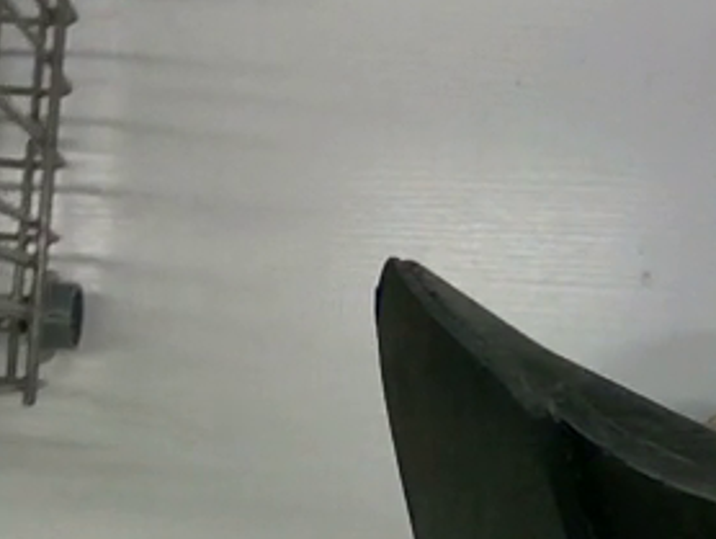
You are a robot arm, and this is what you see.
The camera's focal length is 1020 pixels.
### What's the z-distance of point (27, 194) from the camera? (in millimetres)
About 399 millimetres.

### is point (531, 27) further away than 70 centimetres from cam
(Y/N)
N.

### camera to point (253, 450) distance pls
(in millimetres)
Its depth is about 414 millimetres.

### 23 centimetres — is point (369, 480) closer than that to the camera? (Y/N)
N.

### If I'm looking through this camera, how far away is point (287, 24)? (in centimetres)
Approximately 42.7 centimetres.

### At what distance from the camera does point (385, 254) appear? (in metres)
0.424 metres from the camera.

